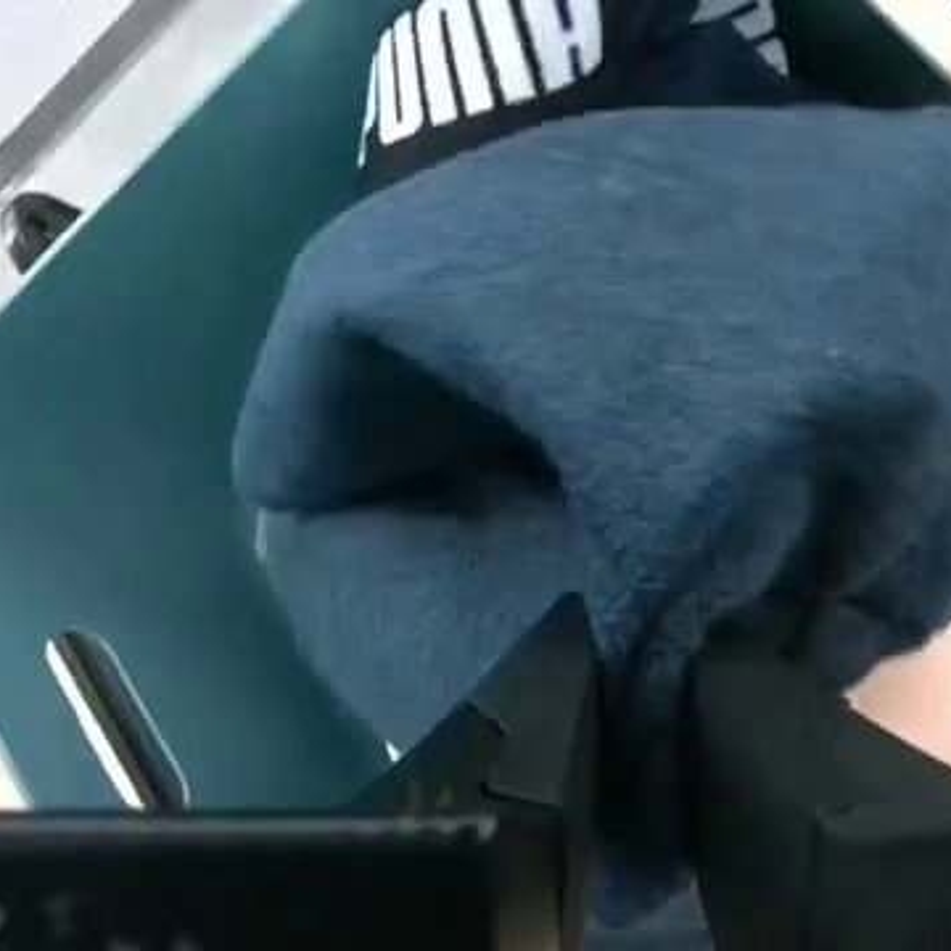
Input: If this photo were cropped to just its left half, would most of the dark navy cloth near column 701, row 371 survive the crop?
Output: No
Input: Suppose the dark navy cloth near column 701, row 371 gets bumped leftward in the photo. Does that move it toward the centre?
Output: Yes
